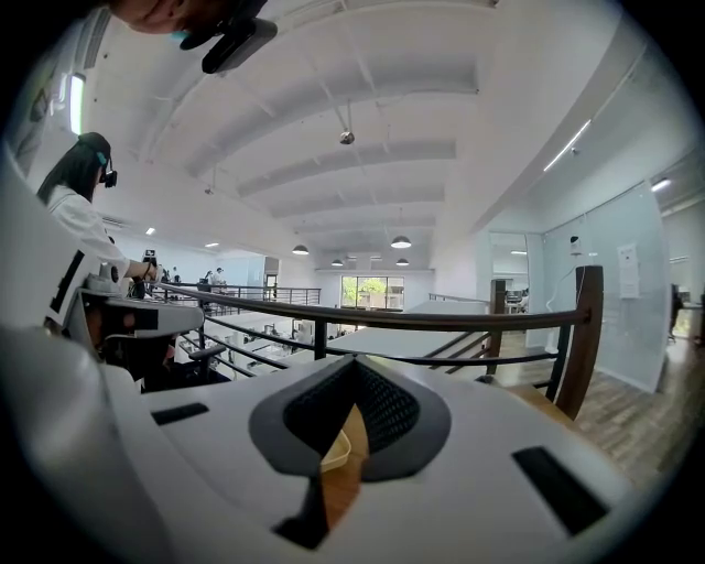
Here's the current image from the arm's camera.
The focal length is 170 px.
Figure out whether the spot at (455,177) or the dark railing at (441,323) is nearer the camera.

Should be the dark railing at (441,323).

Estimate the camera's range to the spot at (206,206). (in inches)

Somewhere near 149.5 inches.

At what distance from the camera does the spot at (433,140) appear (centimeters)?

Maybe 246.9 centimeters.

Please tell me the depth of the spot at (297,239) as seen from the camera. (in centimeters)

615.0 centimeters or so.

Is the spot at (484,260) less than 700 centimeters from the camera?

Yes

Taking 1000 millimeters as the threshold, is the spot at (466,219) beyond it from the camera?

Yes

